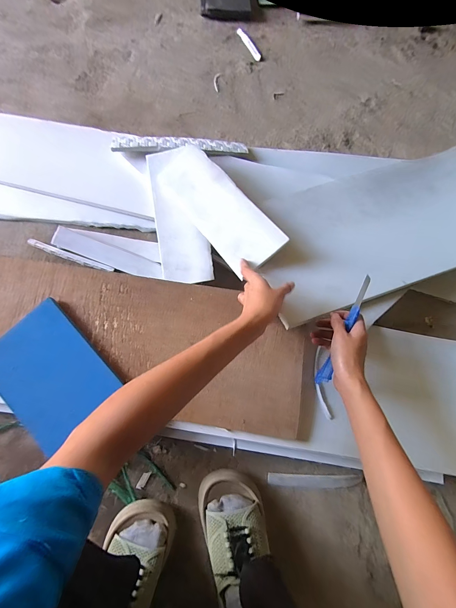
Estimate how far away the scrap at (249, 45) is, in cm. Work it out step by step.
Edge pixels: (238, 28), (260, 61)
Real size ≈ 10.4 cm
Size in pixels = √((260 − 238)² + (61 − 28)²) = 40 px
Focal length ≈ 280 px
Depth = focal length × real size / size in pixels = 280 × 10.4 / 40 = 72.8 cm
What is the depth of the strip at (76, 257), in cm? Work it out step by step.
Edge pixels: (27, 241), (113, 272)
Real size ≈ 18.8 cm
Size in pixels = √((113 − 27)² + (272 − 241)²) = 91 px
Depth = focal length × real size / size in pixels = 280 × 18.8 / 91 = 57.8 cm
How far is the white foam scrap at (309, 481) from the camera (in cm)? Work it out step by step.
Edge pixels: (267, 481), (362, 481)
Real size ≈ 17.1 cm
Size in pixels = 362 − 267 = 95 px
Depth = focal length × real size / size in pixels = 280 × 17.1 / 95 = 50.4 cm
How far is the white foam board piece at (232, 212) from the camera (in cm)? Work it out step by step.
Edge pixels: (171, 161), (267, 260)
Real size ≈ 25.7 cm
Size in pixels = √((267 − 171)² + (260 − 161)²) = 138 px
Depth = focal length × real size / size in pixels = 280 × 25.7 / 138 = 52.1 cm
